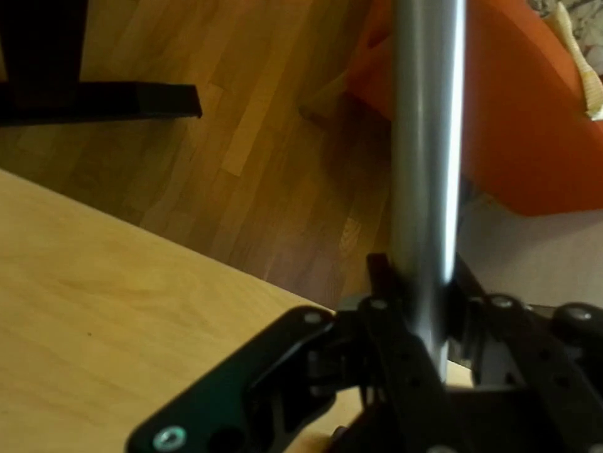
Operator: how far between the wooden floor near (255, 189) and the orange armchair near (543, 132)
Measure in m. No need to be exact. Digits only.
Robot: 0.7
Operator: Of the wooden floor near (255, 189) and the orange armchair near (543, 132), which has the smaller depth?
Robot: orange armchair
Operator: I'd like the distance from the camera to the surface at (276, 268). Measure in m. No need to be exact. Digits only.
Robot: 1.3
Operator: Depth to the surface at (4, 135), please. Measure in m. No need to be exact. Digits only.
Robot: 1.0
